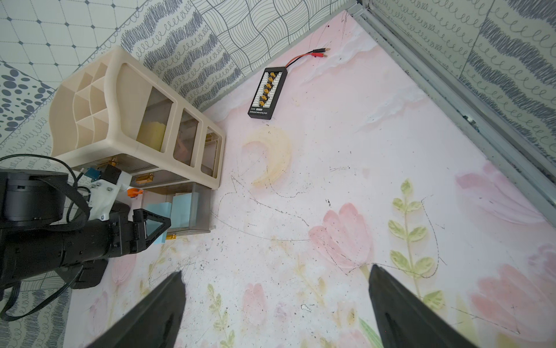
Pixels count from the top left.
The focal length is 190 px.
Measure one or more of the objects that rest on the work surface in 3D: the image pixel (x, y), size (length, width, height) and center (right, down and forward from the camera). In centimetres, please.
black parallel charging board: [263, 106], [14.2, 6.8, 1.9], [-2.6, -20.1, 52.4] cm

